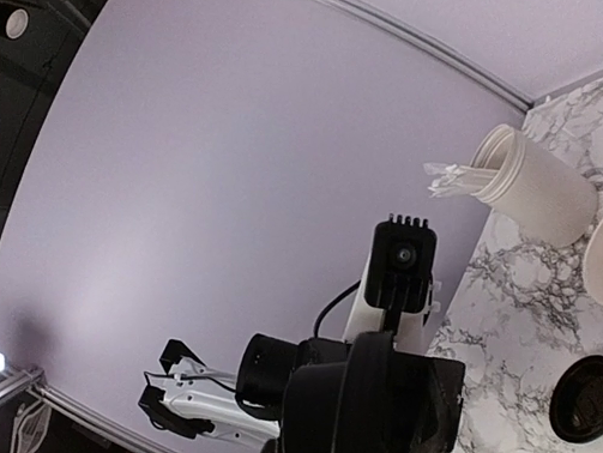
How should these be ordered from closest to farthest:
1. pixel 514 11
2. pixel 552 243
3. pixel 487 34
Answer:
1. pixel 552 243
2. pixel 514 11
3. pixel 487 34

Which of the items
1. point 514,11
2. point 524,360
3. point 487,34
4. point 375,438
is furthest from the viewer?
point 487,34

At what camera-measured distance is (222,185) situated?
0.782 m

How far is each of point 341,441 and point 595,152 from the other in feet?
1.969

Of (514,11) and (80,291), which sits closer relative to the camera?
(514,11)

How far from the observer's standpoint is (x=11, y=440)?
11.000 ft

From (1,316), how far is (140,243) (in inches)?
15.91

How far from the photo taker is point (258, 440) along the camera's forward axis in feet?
1.656

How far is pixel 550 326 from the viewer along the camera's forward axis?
43.8cm

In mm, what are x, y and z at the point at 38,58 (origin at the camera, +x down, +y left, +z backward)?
(-1305, 2016, -2563)

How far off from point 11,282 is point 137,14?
25.41 inches

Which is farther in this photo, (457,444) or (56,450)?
(56,450)

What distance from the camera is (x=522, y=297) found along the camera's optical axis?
0.527 metres

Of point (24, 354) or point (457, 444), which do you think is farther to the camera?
point (24, 354)

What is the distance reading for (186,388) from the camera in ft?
1.349

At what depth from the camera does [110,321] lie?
2.524 feet

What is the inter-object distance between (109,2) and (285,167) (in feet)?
1.844

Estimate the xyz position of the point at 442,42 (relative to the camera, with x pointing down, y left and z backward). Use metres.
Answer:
(-0.389, -0.292, -0.776)

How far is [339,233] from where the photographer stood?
791 millimetres

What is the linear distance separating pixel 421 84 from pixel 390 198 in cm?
25.4

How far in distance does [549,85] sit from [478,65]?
0.159 meters

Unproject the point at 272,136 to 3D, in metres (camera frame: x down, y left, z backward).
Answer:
(-0.175, 0.056, -0.788)

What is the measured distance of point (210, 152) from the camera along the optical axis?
78.2cm
